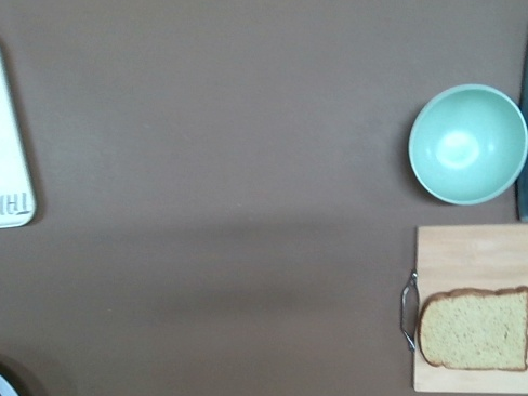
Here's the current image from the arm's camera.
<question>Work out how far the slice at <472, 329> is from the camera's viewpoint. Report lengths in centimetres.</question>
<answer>55.2 cm</answer>
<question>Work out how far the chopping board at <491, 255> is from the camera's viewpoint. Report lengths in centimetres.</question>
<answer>54.6 cm</answer>
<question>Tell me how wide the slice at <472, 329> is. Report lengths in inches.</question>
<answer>5.4 in</answer>
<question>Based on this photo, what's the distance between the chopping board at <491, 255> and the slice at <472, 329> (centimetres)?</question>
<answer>10.0 cm</answer>
